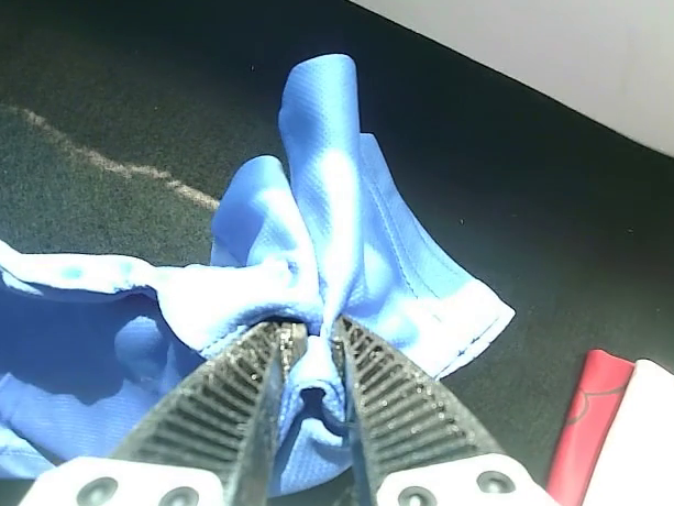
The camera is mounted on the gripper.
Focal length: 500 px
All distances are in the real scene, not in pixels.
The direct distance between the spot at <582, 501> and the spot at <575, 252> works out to 5.8 inches.
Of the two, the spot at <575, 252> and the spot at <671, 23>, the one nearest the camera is the spot at <671, 23>.
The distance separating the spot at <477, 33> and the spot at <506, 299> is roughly 7.1 inches.
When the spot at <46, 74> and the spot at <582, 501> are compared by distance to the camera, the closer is the spot at <582, 501>.
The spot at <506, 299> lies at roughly 12.5 inches from the camera.
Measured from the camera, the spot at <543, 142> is 13.7 inches away.
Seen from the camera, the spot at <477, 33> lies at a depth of 13.5 inches.
